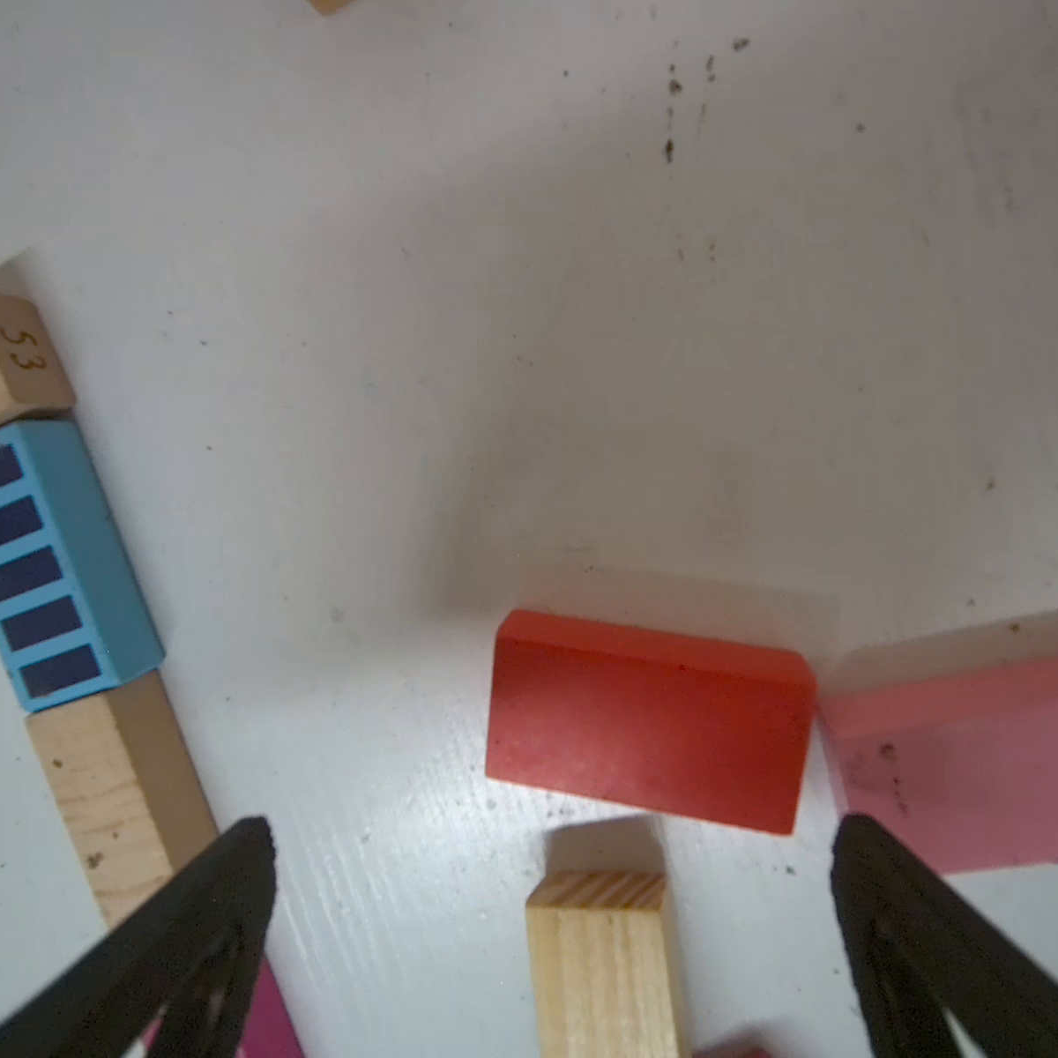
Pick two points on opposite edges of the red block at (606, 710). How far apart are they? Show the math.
Actual span ≈ 6.1 cm
Endpoints: (491, 689), (808, 747)
Apparent span = √((808 − 491)² + (747 − 689)²) = 322 px
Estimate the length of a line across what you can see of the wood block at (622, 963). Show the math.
Actual span ≈ 3.2 cm
Endpoints: (531, 973), (677, 958)
Apparent span = √((677 − 531)² + (973 − 958)²) = 147 px
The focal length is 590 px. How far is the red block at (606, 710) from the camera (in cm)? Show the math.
Distance = focal length × actual span / apparent span = 590 × 6.1 / 322 = 11.2 cm
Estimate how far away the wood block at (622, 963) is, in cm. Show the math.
Distance = focal length × actual span / apparent span = 590 × 3.2 / 147 = 12.8 cm
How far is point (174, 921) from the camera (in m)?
0.074
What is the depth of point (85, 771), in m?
0.142
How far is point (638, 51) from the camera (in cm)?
11.9
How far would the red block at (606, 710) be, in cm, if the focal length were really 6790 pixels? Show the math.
Distance = focal length × actual span / apparent span = 6790 × 6.1 / 322 = 128.6 cm
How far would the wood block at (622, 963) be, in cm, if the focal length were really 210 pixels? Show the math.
Distance = focal length × actual span / apparent span = 210 × 3.2 / 147 = 4.6 cm
